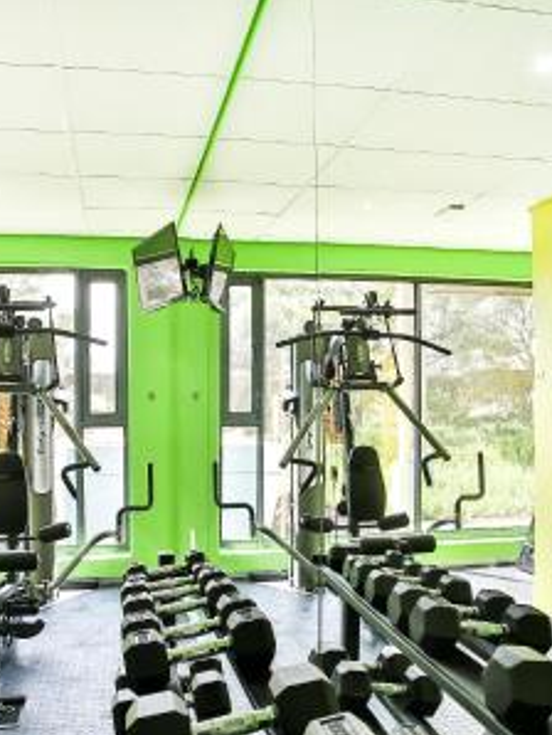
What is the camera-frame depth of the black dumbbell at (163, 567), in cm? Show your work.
Edges: (124, 575), (206, 560)
Actual size parallel to the image plane ≈ 32.4 cm
Size in the image = √((206 − 124)² + (575 − 560)²) = 83 px
Focal length ≈ 700 px
Distance from the camera = focal length × actual size ÷ size in the image = 700 × 32.4 ÷ 83 = 273.3 cm
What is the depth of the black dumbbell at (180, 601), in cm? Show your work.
Edges: (121, 609), (236, 589)
Actual size parallel to the image plane ≈ 37.7 cm
Size in the image = √((236 − 121)² + (609 − 589)²) = 117 px
Distance from the camera = focal length × actual size ÷ size in the image = 700 × 37.7 ÷ 117 = 225.6 cm
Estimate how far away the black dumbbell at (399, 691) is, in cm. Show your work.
Edges: (334, 682), (441, 694)
Actual size parallel to the image plane ≈ 30.7 cm
Size in the image = √((441 − 334)² + (694 − 682)²) = 108 px
Distance from the camera = focal length × actual size ÷ size in the image = 700 × 30.7 ÷ 108 = 199.0 cm
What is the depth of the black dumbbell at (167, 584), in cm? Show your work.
Edges: (120, 592), (227, 575)
Actual size parallel to the image plane ≈ 38.6 cm
Size in the image = √((227 − 120)² + (592 − 575)²) = 108 px
Distance from the camera = focal length × actual size ÷ size in the image = 700 × 38.6 ÷ 108 = 250.2 cm
